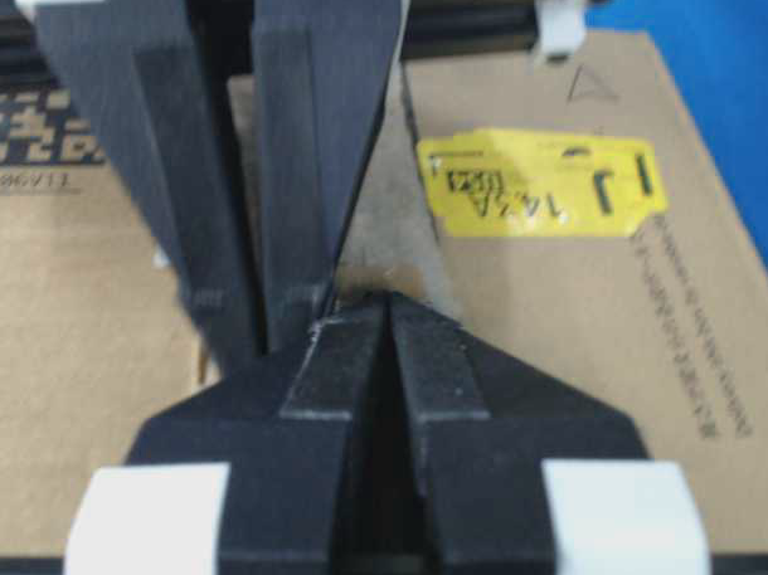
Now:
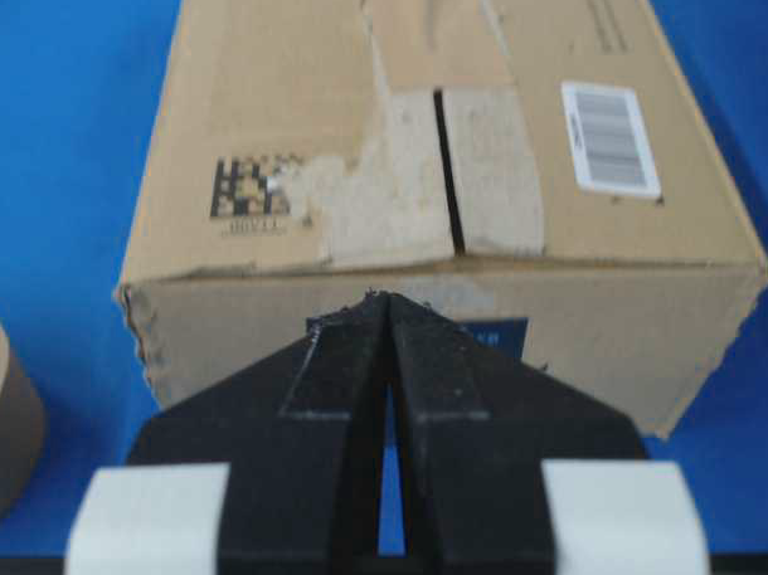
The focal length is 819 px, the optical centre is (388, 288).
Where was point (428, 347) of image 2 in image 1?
on the gripper
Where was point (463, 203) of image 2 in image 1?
out of view
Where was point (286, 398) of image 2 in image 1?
on the gripper
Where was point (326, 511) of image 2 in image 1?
on the gripper
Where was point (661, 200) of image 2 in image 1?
out of view
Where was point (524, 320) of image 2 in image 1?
out of view
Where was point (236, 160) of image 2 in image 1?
out of view
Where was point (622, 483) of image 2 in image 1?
on the gripper
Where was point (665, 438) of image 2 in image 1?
out of view
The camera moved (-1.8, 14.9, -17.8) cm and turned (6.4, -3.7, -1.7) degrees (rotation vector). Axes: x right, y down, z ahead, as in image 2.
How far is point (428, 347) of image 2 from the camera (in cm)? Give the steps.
Match in image 1: it moves with the camera, so can't triangulate
Depth by eye ≈ 12.7 cm
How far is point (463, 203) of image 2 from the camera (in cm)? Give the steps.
Match in image 1: out of view, so can't triangulate
Depth by eye ≈ 26.7 cm
